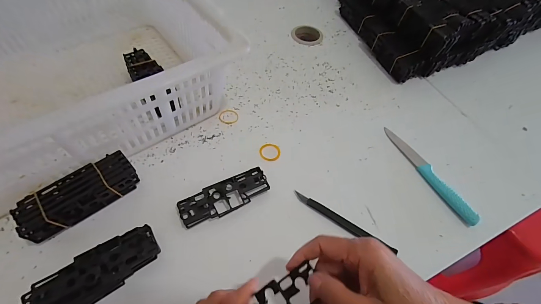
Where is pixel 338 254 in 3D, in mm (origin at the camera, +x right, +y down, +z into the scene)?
(57, 86, 224)

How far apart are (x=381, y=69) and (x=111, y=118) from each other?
1.597 feet

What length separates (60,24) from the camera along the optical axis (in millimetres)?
497

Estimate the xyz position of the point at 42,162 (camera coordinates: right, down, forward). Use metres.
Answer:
(-0.263, 0.012, 0.309)

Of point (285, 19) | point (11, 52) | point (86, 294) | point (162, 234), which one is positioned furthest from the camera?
point (285, 19)

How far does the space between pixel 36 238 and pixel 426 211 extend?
1.657 feet

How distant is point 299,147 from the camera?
0.43 metres

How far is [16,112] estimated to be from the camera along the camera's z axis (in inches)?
16.85

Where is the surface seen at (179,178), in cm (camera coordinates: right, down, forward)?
(-13.0, 3.8, 38.4)

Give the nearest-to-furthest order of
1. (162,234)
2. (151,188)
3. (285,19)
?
(162,234), (151,188), (285,19)

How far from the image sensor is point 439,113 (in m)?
0.48

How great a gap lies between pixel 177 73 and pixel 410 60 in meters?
0.42

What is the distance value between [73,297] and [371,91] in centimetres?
52.5

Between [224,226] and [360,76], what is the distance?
38.6 cm

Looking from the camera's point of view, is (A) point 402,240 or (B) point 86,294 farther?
(A) point 402,240

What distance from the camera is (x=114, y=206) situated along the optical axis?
1.163ft

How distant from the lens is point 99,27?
1.759ft

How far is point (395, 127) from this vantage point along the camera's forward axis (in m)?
0.47

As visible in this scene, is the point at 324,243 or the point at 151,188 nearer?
the point at 324,243

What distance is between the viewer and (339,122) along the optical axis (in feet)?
1.51

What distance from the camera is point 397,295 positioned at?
197 mm

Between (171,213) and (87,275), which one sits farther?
(171,213)

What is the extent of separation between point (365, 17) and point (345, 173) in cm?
37.3
